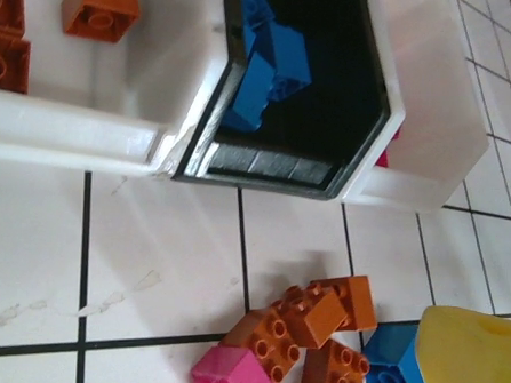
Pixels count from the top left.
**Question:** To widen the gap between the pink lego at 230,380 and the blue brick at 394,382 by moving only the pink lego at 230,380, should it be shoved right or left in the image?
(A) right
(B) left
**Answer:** B

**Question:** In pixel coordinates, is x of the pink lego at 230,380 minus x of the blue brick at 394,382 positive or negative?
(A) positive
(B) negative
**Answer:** B

